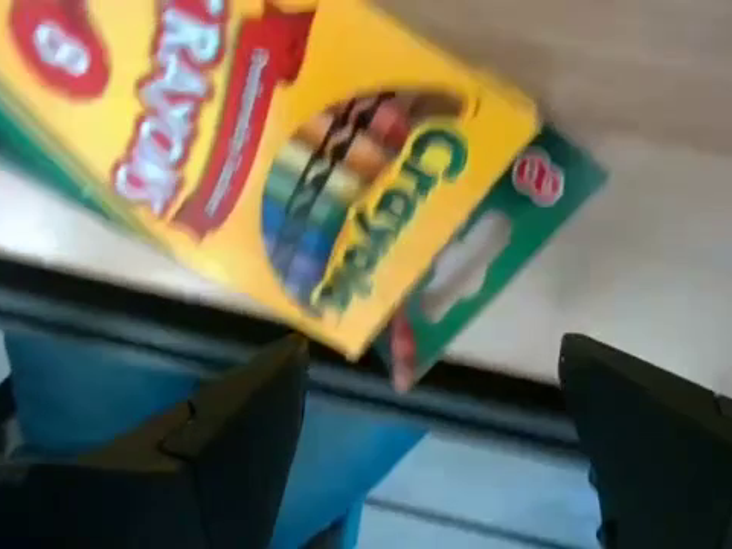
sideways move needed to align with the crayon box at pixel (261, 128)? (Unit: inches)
It comes to 1.4 inches left.

